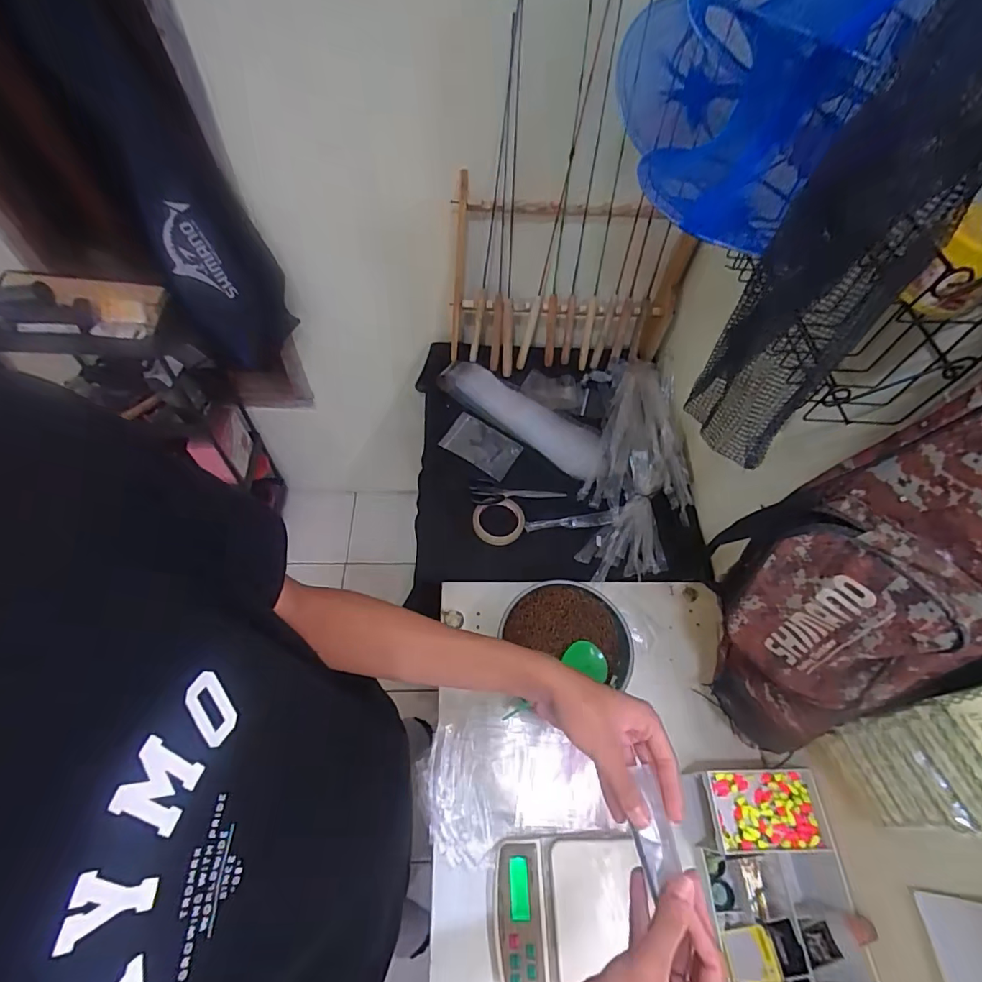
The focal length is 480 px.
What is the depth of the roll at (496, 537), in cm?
91.1
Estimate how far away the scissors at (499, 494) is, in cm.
94.3
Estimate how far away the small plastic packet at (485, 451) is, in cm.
99.3
